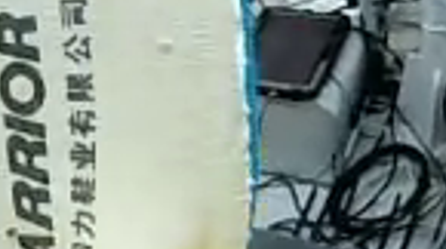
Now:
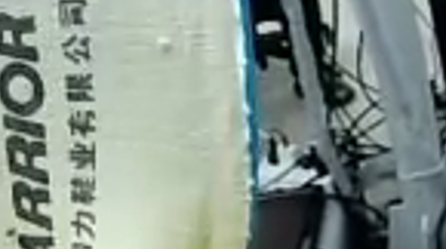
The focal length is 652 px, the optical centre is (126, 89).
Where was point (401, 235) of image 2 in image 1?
[412, 83]
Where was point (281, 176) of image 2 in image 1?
out of view
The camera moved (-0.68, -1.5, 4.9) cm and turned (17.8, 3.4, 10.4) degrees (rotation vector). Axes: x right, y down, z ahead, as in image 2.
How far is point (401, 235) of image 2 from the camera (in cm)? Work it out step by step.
Match in image 1: (412, 83)
Lens distortion: too large to triangulate
Depth ≈ 115.4 cm
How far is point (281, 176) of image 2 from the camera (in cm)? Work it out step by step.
Match in image 1: out of view, so can't triangulate
Depth ≈ 132.0 cm
